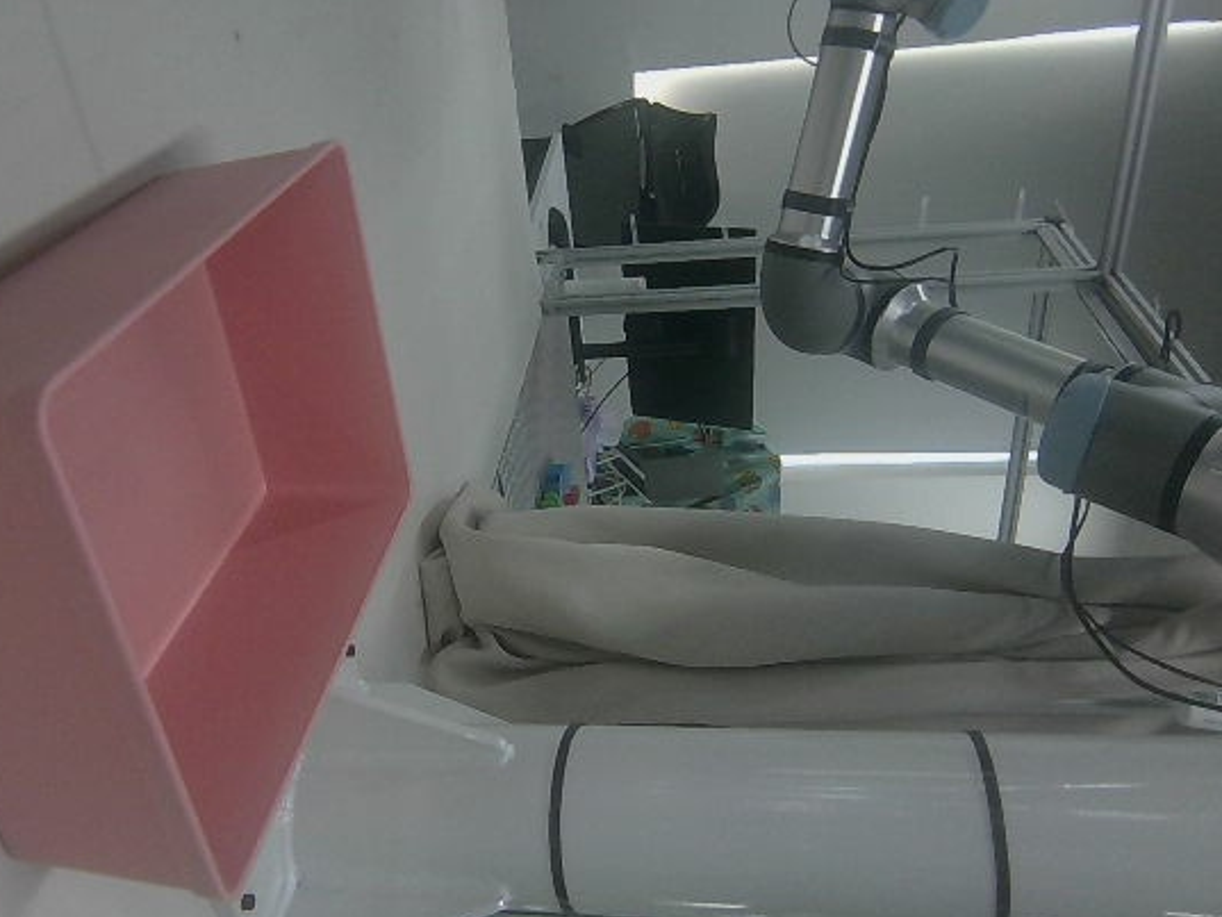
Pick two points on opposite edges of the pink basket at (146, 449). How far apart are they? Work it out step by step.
True size ≈ 25.5 cm
Opposite edges: (43, 252), (302, 746)
Apparent size = √((302 − 43)² + (746 − 252)²) = 558 px
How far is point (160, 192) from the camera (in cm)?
54.2
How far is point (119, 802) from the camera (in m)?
0.406
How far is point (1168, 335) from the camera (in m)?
1.349
